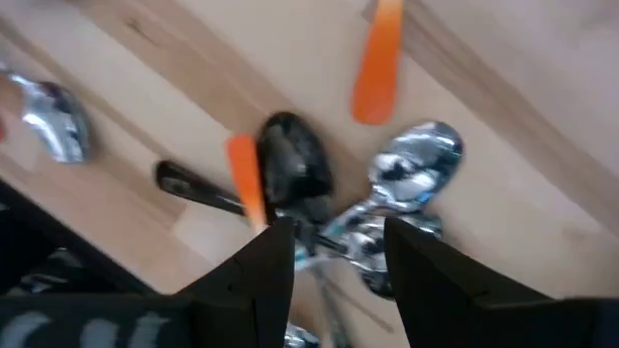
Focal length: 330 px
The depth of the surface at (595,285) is 7 inches.
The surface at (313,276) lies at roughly 8 inches from the camera.
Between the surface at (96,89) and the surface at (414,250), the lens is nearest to the surface at (414,250).
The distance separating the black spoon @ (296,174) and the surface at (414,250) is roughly 4 inches.
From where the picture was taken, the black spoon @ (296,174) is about 7 inches away.
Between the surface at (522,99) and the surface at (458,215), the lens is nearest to the surface at (522,99).
